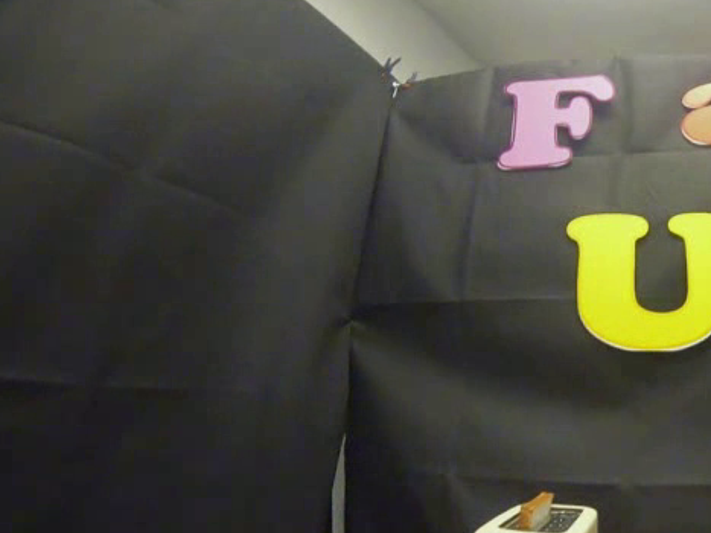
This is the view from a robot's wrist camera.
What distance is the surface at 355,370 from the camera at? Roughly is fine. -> 996 millimetres
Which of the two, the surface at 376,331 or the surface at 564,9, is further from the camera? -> The surface at 564,9
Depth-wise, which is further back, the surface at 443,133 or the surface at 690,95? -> The surface at 443,133
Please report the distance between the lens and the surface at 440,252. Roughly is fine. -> 1004 millimetres
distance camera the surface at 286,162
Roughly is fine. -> 1011 millimetres
